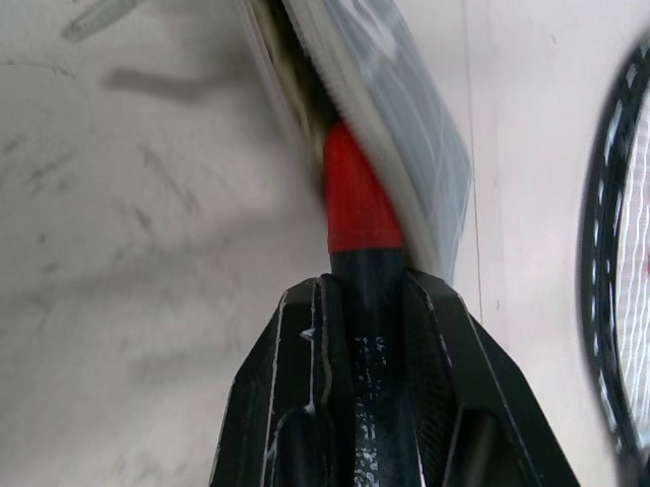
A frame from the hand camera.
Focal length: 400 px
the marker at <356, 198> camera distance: 3.4 in.
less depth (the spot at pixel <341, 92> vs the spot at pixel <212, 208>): The spot at pixel <341, 92>.
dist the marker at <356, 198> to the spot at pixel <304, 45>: 1.3 in.
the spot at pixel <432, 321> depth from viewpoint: 2.8 in.
